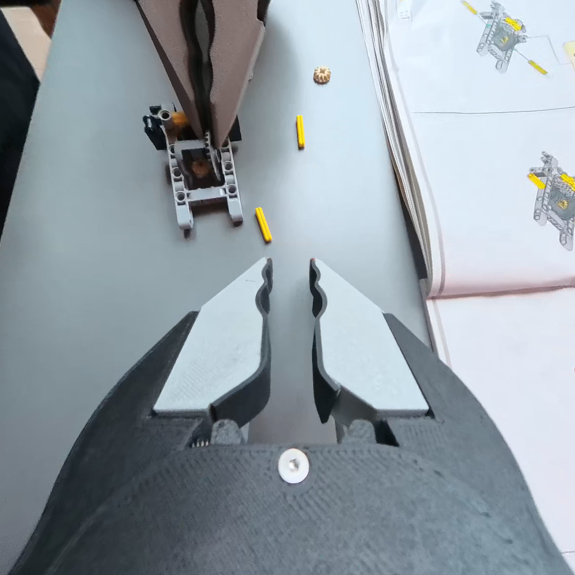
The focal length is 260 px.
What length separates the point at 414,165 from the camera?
154 mm

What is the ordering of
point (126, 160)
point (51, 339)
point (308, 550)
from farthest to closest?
1. point (126, 160)
2. point (51, 339)
3. point (308, 550)

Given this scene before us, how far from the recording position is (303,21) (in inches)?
7.96

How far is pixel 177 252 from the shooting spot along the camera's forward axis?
0.560 ft

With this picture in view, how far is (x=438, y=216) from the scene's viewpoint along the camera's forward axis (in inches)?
5.73

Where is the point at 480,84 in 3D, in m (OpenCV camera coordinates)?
(0.133, -0.139, 0.177)

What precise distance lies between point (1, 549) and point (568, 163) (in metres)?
0.391

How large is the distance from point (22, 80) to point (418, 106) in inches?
11.21

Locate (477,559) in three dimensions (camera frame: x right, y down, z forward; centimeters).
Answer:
(2.9, 4.1, 3.9)

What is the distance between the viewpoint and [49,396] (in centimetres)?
15.7

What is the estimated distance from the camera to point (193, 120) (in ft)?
0.505

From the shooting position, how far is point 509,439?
0.135m

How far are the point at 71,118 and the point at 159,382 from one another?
0.233 m

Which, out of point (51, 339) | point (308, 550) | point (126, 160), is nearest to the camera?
point (308, 550)

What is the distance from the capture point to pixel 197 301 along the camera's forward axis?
0.536 ft

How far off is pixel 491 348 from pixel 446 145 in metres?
0.126

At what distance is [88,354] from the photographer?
16.0cm

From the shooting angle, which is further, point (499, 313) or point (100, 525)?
point (499, 313)

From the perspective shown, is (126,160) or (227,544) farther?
(126,160)

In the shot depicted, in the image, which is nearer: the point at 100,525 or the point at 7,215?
the point at 100,525

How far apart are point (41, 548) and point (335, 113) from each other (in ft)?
0.758

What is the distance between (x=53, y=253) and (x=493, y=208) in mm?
277

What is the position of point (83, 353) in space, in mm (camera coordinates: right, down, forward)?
(-123, 40, 161)
